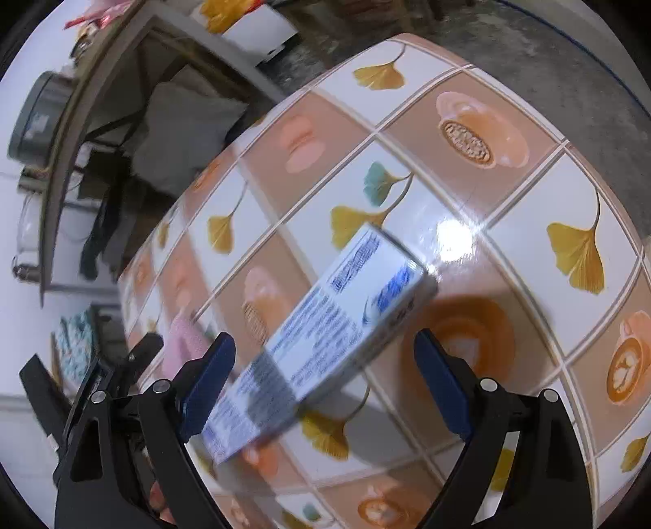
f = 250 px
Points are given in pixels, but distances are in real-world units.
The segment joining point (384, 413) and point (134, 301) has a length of 40.0 cm.
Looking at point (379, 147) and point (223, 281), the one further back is point (223, 281).
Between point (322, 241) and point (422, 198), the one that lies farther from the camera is point (322, 241).
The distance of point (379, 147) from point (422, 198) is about 4.8 cm.
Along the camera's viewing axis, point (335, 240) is 15.9 cm out.
